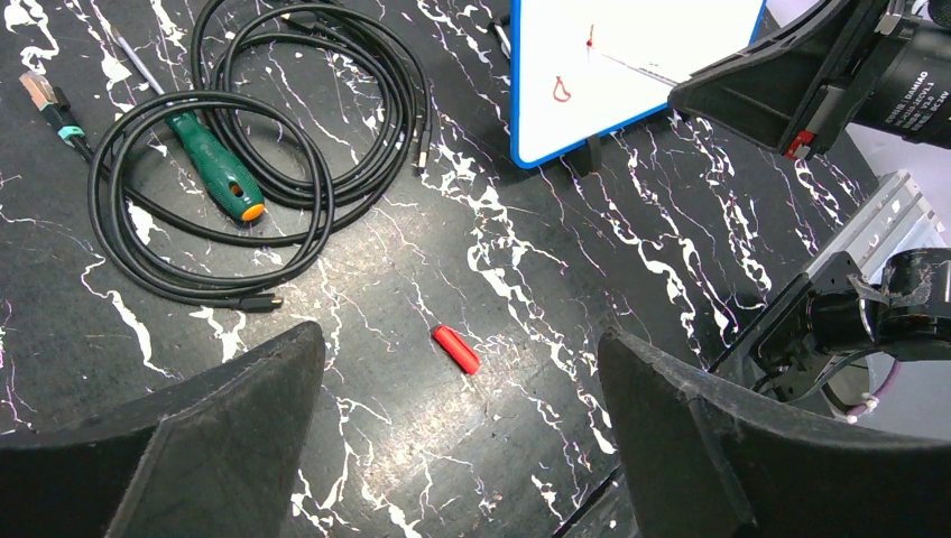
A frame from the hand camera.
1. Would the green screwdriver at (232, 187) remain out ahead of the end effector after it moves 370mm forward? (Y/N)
N
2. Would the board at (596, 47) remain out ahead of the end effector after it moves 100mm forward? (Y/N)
Y
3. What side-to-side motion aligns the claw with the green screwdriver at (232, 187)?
left by 14.9cm
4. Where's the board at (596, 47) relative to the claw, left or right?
right
